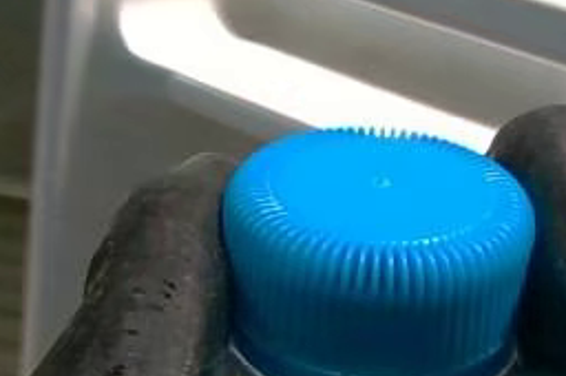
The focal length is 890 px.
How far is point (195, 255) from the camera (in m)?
0.075
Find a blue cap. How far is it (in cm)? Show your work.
Location: (374, 253)
Edges: (228, 258), (523, 285)
Size in pixels = sqrt((523 - 228)**2 + (285 - 258)**2) = 296 px
Physical size ~ 2.6 cm
Depth = focal length * physical size / size in pixels = 890 * 2.6 / 296 = 7.8 cm
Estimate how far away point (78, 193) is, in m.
0.283
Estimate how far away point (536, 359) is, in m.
0.077
